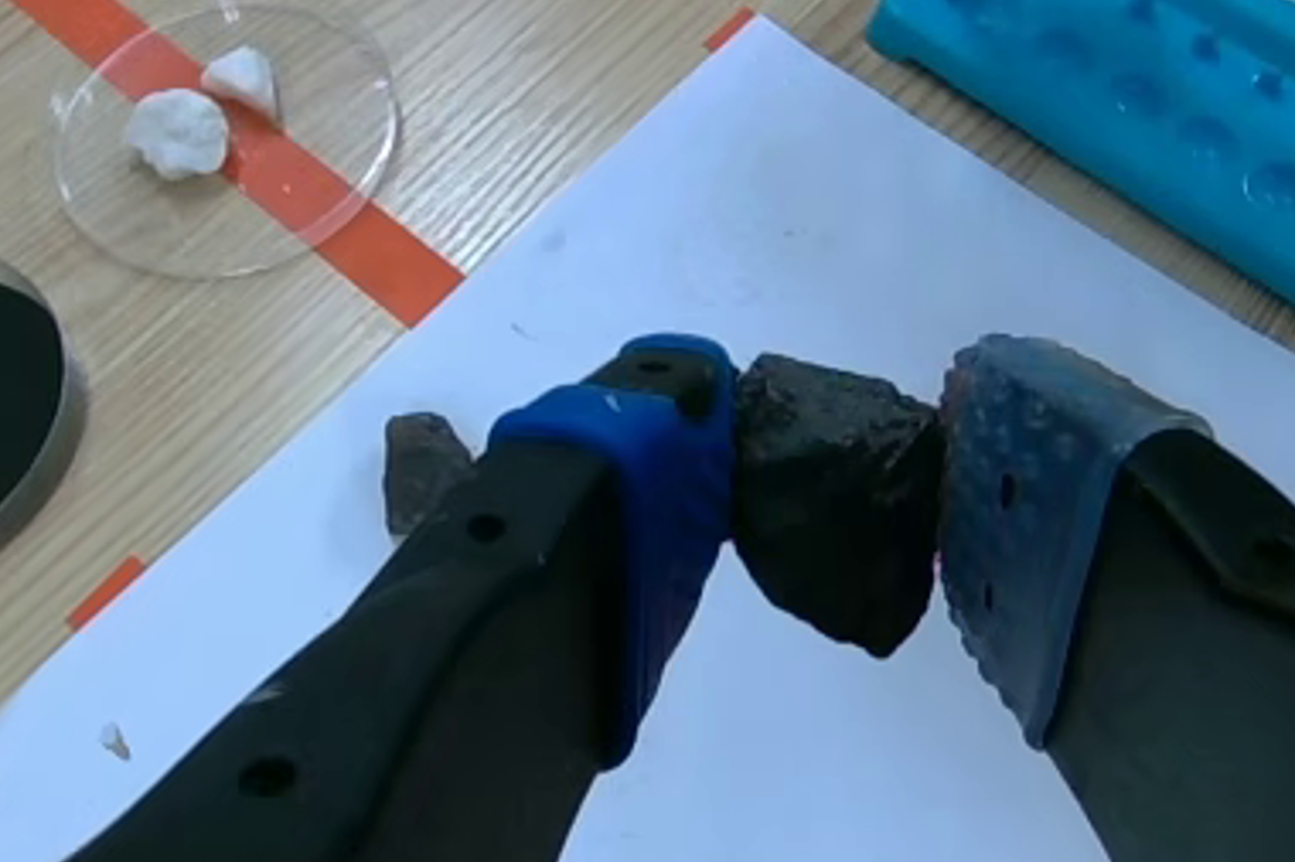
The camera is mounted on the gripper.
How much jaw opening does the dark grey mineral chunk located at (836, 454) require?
Approx. 2.2 centimeters.
